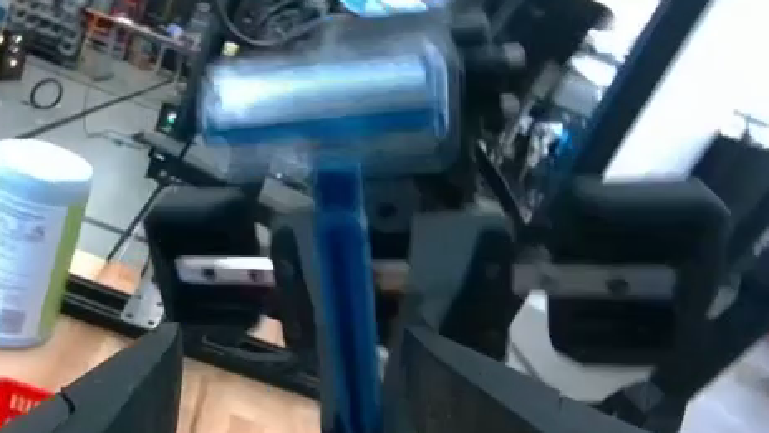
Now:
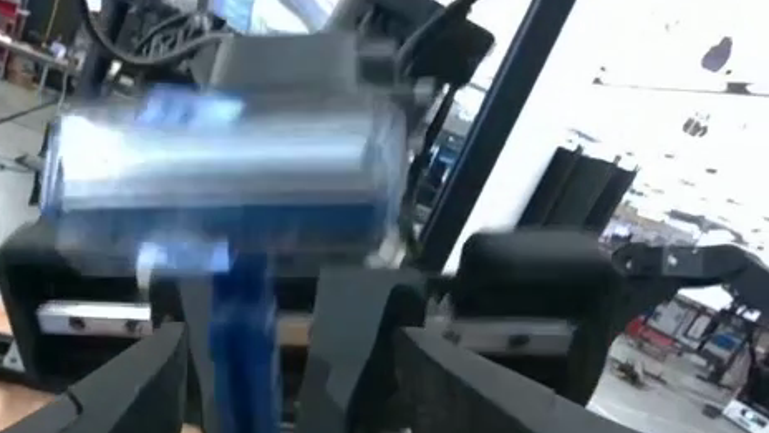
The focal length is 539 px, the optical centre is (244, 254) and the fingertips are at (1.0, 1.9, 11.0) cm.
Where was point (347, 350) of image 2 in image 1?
[438, 285]
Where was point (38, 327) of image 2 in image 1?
[177, 277]
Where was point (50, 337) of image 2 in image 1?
[186, 286]
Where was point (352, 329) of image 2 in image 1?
[442, 268]
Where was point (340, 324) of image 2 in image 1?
[431, 265]
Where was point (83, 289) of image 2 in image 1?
[213, 245]
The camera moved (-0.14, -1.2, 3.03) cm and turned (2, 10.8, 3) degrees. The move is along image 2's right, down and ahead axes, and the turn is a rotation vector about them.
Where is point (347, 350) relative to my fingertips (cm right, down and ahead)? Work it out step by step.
In image 1: (438, 285)
Lens distortion: small
Without the rotation = (438, 285) rotated by (-2, -10.8, -3) degrees = (331, 295)
Disparity in y = 295 - 350 = -55 px
Pixels from centre = 295 - 254 = 41 px
Depth = (focal length * move down - pixels from centre * move ahead) / disparity = (539 * (-1.2) - 41 * 3.03) / (-55) = (-646.8 - 124.23) / (-55) = -771.03 / (-55) = 14.0 cm
Right of the camera = (x - centre x) * depth / focal length = (347 - 244) * 14.0 / 539 = 2.7 cm
Down from the camera = (y - centre y) * depth / focal length = (350 - 254) * 14.0 / 539 = 2.5 cm
Offset = (right, down, depth) - fingertips = (2.7, 2.5, 14.0) - (1.0, 1.9, 11.0) = (1.7, 0.6, 3.0) cm
Would closing now pinch that exact spot? no
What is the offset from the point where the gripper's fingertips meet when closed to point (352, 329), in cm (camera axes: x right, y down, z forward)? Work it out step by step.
In image 1: (442, 268)
Lens distortion: small
Without the rotation = (442, 268) rotated by (-2, -10.8, -3) degrees = (334, 278)
Disparity in y = 278 - 329 = -51 px
Pixels from centre = 278 - 254 = 24 px
Depth = (focal length * move down - pixels from centre * move ahead) / disparity = (539 * (-1.2) - 24 * 3.03) / (-51) = (-646.8 - 72.72) / (-51) = -719.52 / (-51) = 14.1 cm
Right of the camera = (x - centre x) * depth / focal length = (352 - 244) * 14.1 / 539 = 2.8 cm
Down from the camera = (y - centre y) * depth / focal length = (329 - 254) * 14.1 / 539 = 2.0 cm
Offset = (right, down, depth) - fingertips = (2.8, 2.0, 14.1) - (1.0, 1.9, 11.0) = (1.8, 0.1, 3.1) cm
Would closing now pinch that exact spot? no
